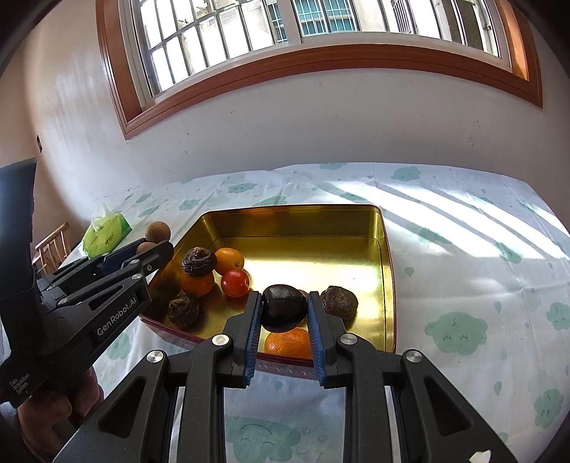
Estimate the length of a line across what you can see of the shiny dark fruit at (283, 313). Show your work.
Real span: about 2.7 cm
Edge pixels: (283, 284), (283, 332)
Span in the image = 332 - 284 = 48 px
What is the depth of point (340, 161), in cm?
55.9
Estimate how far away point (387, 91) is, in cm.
39.3
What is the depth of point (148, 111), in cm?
58.7
